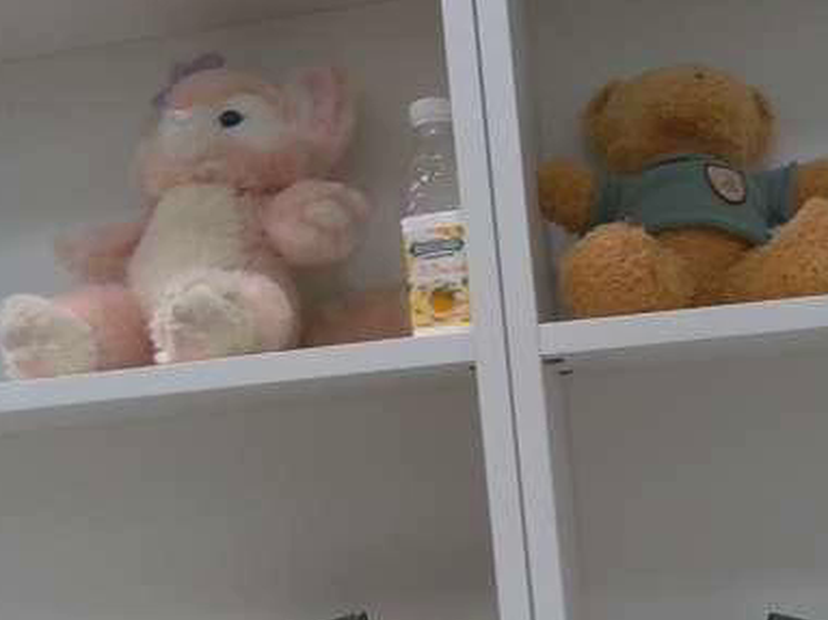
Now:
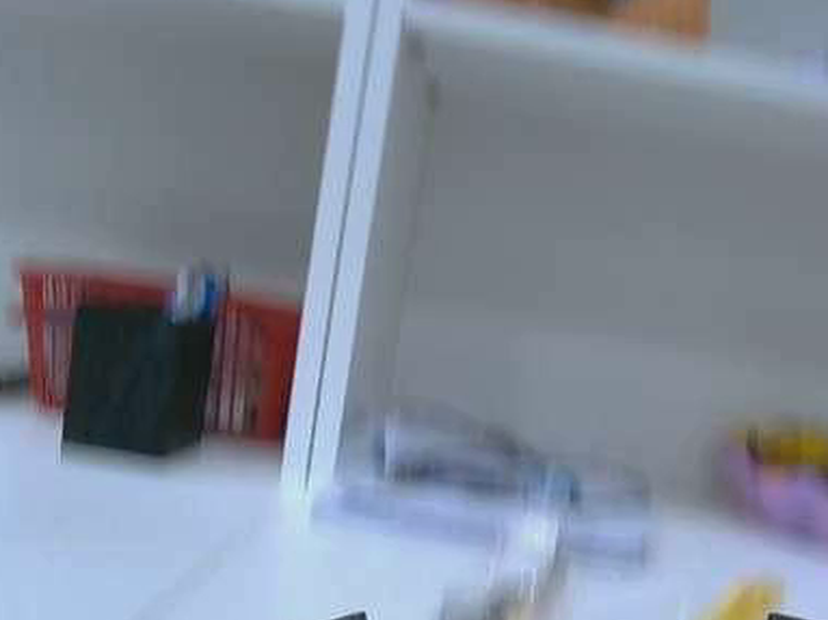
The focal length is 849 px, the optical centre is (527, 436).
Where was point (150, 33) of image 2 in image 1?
[262, 403]
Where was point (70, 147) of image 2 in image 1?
[204, 526]
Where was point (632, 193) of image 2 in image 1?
[808, 412]
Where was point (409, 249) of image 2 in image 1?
[579, 542]
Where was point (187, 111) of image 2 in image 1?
[311, 458]
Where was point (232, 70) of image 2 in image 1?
[347, 404]
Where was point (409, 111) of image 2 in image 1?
[558, 424]
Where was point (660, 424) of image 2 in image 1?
out of view
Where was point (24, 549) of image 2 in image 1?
out of view
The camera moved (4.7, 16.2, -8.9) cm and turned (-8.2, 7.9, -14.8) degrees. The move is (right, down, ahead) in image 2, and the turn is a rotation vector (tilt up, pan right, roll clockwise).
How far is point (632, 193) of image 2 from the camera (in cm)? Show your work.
Match in image 1: (808, 412)
Lens distortion: small
Without the rotation = (808, 412) rotated by (8.2, -7.9, 14.8) degrees = (698, 350)
Parallax in y = 350 - 193 = 157 px
Pixels from centre = 350 - 436 = -86 px
Depth = (focal length × move down - pixels from centre × move ahead) / parallax = (849 × 16.2 - (-86) × (-8.9)) / 157 = (13753.8 - 765.4) / 157 = 12988.4 / 157 = 82.7 cm
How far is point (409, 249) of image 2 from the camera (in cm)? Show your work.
Match in image 1: (579, 542)
Lens distortion: small
Without the rotation = (579, 542) rotated by (8.2, -7.9, 14.8) degrees = (450, 416)
Parallax in y = 416 - 249 = 167 px
Pixels from centre = 416 - 436 = -20 px
Depth = (focal length × move down - pixels from centre × move ahead) / parallax = (849 × 16.2 - (-20) × (-8.9)) / 167 = (13753.8 - 178) / 167 = 13575.8 / 167 = 81.3 cm
